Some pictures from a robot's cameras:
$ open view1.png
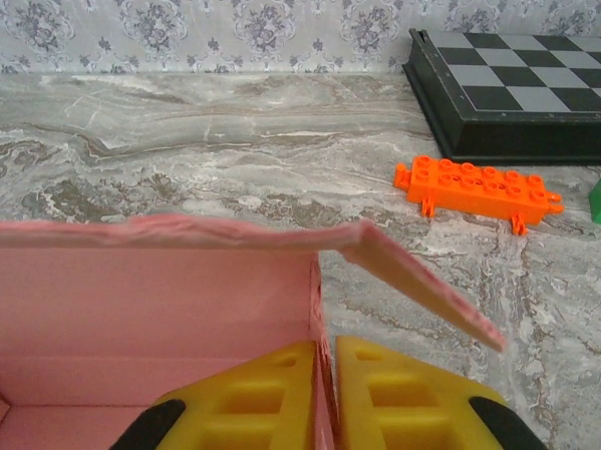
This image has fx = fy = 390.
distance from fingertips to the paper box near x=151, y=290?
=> It measures 59 mm.
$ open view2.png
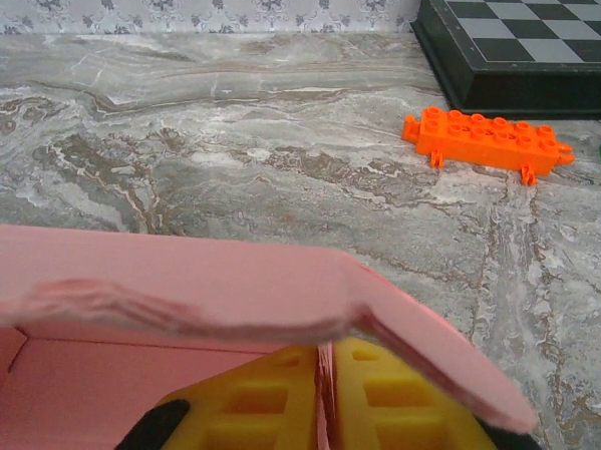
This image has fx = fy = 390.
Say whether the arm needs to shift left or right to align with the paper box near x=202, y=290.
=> Left, judging by the image.
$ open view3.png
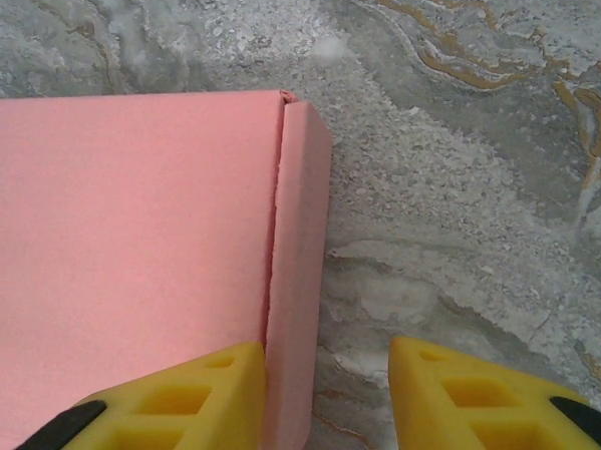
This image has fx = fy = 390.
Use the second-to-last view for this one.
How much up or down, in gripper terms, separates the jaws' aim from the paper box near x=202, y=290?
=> Just 40 mm up.
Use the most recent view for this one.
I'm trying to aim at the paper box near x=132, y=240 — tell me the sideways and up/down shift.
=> Adjust 55 mm to the left and 16 mm up.
